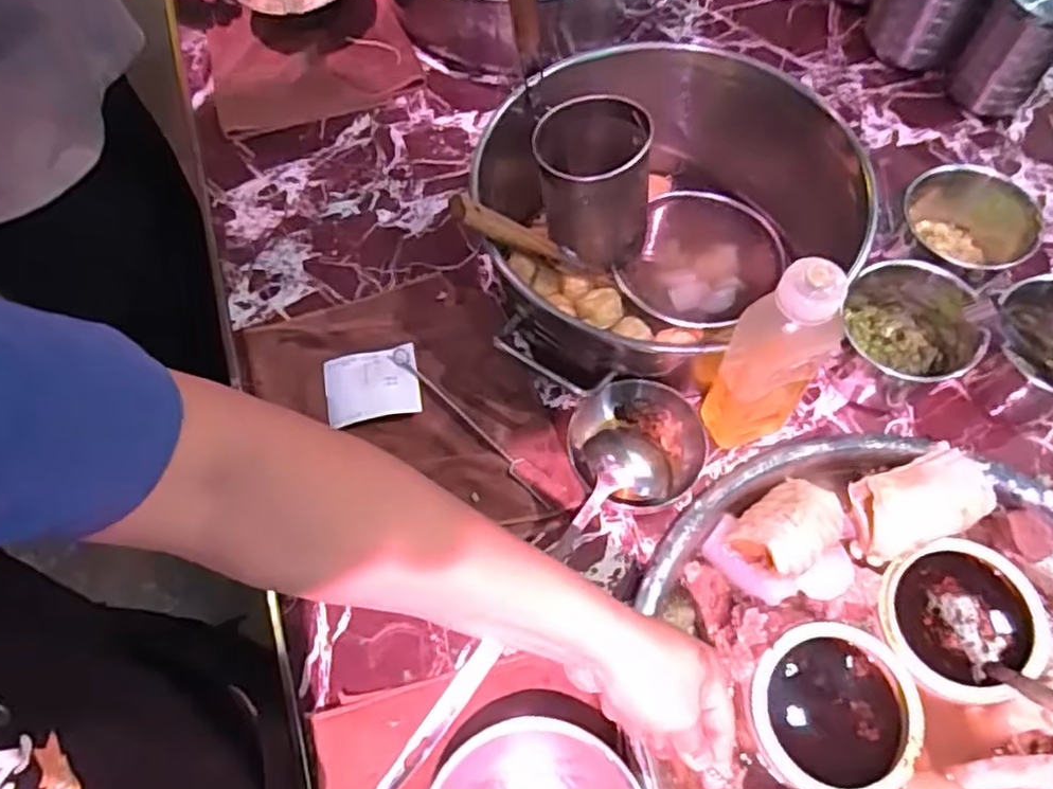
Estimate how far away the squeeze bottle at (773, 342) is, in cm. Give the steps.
Endpoints: (840, 268), (711, 440)
Real size ≈ 16.5 cm
Size in pixels = √((840 − 711)² + (440 − 268)²) = 215 px
Focal length ≈ 710 px
Depth = focal length × real size / size in pixels = 710 × 16.5 / 215 = 54.5 cm
